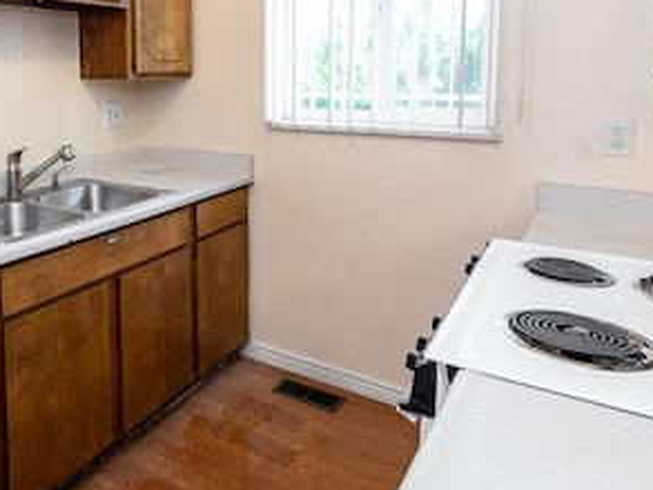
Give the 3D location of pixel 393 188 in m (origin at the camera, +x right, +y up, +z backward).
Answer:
(0.24, 0.23, -2.58)

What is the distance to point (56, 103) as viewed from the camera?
244 centimetres

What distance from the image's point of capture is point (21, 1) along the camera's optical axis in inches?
82.8

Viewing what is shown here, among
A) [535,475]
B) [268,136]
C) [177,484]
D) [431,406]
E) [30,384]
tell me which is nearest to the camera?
[535,475]

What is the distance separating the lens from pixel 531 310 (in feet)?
4.49

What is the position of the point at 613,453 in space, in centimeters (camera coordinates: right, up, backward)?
(35, -26, -91)

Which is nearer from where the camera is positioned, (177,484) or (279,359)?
(177,484)

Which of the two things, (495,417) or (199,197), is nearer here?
(495,417)

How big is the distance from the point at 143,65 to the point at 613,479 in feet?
7.19

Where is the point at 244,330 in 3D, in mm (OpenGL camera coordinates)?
(-397, -394, -2987)

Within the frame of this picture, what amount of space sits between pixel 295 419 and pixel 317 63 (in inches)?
55.8

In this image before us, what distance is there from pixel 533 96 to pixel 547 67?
0.10 meters

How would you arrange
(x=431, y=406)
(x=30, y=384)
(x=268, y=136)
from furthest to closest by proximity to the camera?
(x=268, y=136) → (x=30, y=384) → (x=431, y=406)

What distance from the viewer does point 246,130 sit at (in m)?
2.79

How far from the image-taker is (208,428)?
2457mm

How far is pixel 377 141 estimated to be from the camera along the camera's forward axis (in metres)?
2.56

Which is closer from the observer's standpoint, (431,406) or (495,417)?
(495,417)

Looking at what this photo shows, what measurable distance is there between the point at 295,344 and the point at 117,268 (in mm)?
1093

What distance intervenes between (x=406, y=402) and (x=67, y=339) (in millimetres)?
1106

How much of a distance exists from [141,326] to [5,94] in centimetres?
101

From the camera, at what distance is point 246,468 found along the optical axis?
7.37ft

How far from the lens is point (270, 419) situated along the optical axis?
2.56m

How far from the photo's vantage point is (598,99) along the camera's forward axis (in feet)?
7.38
